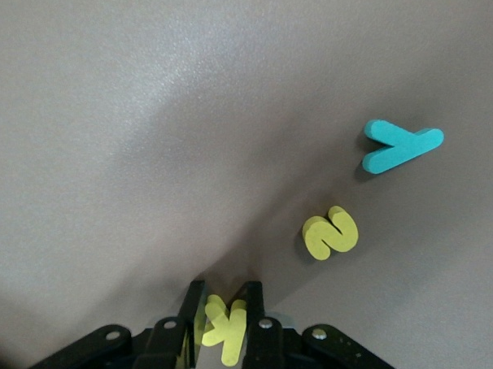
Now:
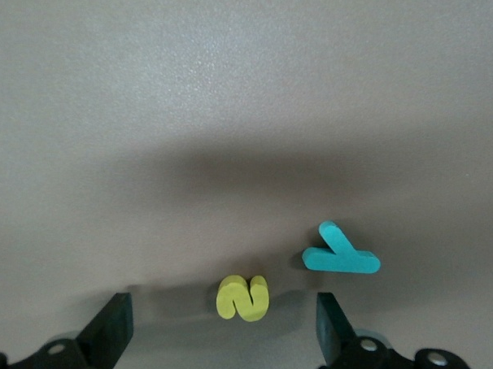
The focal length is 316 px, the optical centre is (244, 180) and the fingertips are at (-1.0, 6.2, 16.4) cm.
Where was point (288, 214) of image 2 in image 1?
[329, 135]
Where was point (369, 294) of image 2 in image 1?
[447, 168]
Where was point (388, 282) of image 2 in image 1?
[458, 147]
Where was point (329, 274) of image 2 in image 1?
[397, 169]
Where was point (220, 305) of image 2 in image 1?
[313, 249]
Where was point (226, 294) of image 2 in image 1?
[312, 237]
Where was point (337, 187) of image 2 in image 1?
[361, 84]
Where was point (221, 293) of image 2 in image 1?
[308, 238]
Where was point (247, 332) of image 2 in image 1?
[350, 263]
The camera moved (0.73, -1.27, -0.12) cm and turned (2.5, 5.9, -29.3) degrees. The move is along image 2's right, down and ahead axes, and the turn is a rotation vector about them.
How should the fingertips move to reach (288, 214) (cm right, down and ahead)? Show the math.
Match in image 1: (329, 135)
Lens distortion: small
Corrected for the turn = (329, 135) rotated by (-2.5, -5.9, 29.3) degrees = (303, 187)
Disparity in y = 187 - 214 = -27 px
Pixels from centre = 187 - 180 = 7 px
Depth = (focal length * move down - pixels from centre * move ahead) / disparity = (316 * (-1.27) - 7 * (-0.12)) / (-27) = (-401.32 - (-0.84)) / (-27) = -400.48 / (-27) = 14.8 cm
Right of the camera = (x - centre x) * depth / focal length = (288 - 244) * 14.8 / 316 = 2.1 cm
Down from the camera = (y - centre y) * depth / focal length = (214 - 180) * 14.8 / 316 = 1.6 cm
Offset = (right, down, depth) - fingertips = (2.1, 1.6, 14.8) - (-1.0, 6.2, 16.4) = (3.1, -4.6, -1.6) cm
Is that point where the fingertips would close? no
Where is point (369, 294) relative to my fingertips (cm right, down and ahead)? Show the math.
Match in image 1: (447, 168)
Lens distortion: small
Corrected for the turn = (447, 168) rotated by (-2.5, -5.9, 29.3) degrees = (384, 269)
Disparity in y = 269 - 294 = -25 px
Pixels from centre = 269 - 180 = 89 px
Depth = (focal length * move down - pixels from centre * move ahead) / disparity = (316 * (-1.27) - 89 * (-0.12)) / (-25) = (-401.32 - (-10.68)) / (-25) = -390.64 / (-25) = 15.6 cm
Right of the camera = (x - centre x) * depth / focal length = (369 - 244) * 15.6 / 316 = 6.2 cm
Down from the camera = (y - centre y) * depth / focal length = (294 - 180) * 15.6 / 316 = 5.6 cm
Offset = (right, down, depth) - fingertips = (6.2, 5.6, 15.6) - (-1.0, 6.2, 16.4) = (7.2, -0.6, -0.8) cm
Is that point where the fingertips would close? no
